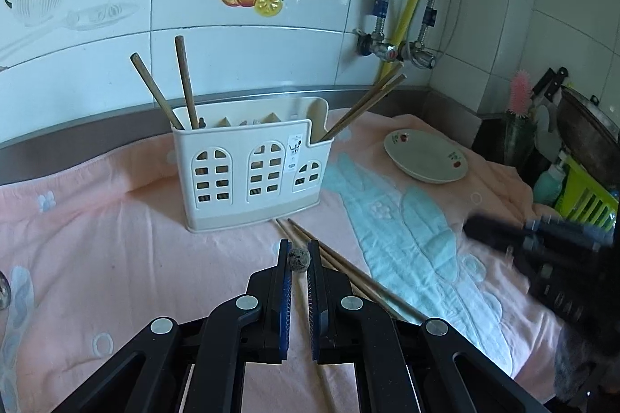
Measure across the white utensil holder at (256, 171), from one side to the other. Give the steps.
Actual size ≈ 15.4 cm
Opposite edges: (248, 100), (264, 220)
Apparent size = √((264 - 248)² + (220 - 100)²) = 121 px
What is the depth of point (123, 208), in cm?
32.8
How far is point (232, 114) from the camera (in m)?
0.316
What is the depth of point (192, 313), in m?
0.237
